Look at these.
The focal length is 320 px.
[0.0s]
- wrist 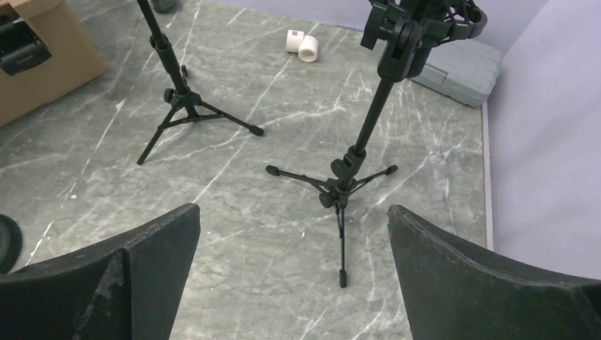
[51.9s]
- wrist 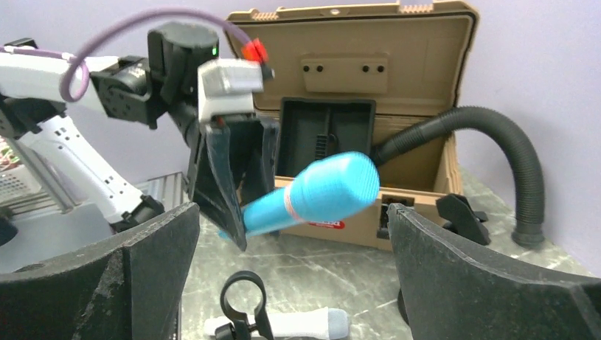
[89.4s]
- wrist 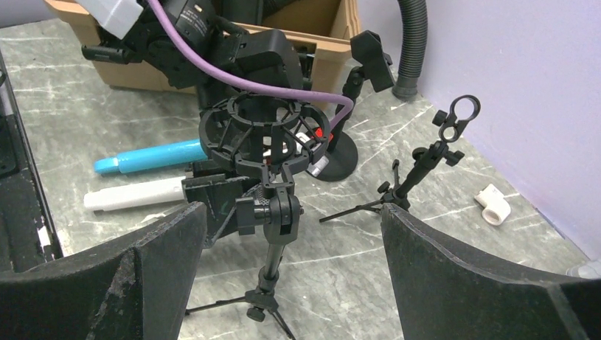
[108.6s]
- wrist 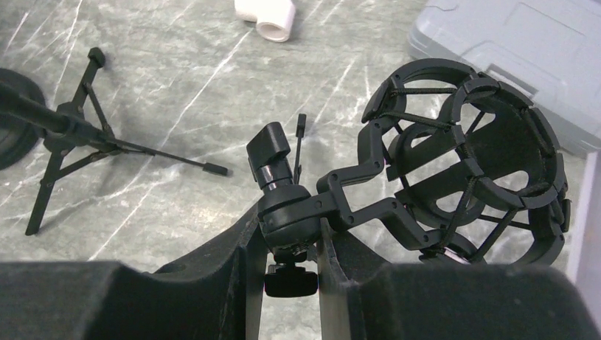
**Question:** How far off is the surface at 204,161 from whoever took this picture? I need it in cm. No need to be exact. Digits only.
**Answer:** 31

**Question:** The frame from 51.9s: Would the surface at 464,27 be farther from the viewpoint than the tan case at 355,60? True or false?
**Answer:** False.

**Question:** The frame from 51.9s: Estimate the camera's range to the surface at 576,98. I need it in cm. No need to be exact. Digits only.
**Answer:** 51

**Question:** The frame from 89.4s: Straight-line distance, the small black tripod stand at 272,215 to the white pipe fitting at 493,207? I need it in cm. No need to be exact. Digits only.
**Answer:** 50

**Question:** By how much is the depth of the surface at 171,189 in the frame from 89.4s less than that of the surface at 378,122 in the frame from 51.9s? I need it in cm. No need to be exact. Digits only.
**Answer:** 22

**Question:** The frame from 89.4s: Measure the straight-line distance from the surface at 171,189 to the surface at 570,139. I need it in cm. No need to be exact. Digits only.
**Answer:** 63

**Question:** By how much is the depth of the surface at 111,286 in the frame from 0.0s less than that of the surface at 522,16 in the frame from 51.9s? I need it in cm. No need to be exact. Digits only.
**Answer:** 48

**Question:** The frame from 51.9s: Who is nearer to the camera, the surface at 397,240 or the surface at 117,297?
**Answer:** surface at 117,297

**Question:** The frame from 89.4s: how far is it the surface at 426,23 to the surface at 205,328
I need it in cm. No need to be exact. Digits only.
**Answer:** 62

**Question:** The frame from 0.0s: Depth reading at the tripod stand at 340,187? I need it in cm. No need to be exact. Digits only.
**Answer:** 39

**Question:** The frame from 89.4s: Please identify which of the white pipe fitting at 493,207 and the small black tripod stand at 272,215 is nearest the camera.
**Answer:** small black tripod stand

